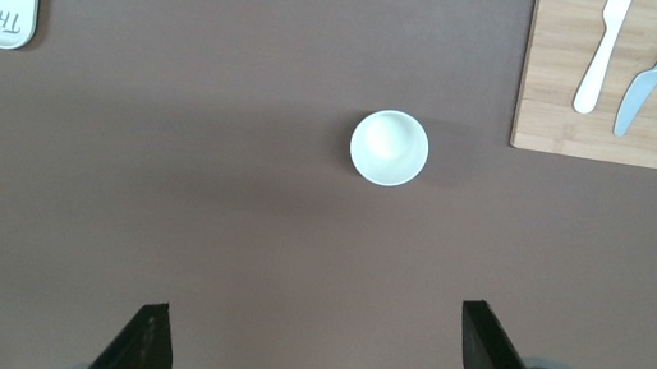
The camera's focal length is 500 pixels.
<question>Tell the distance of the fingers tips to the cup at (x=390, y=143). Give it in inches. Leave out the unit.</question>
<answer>15.2</answer>
